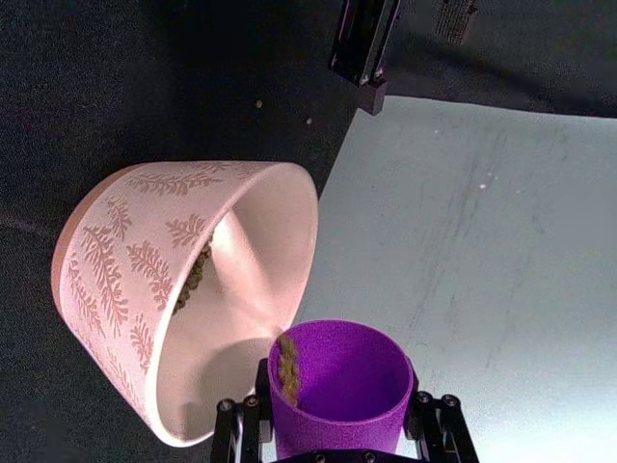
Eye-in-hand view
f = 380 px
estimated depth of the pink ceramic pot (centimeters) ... 12
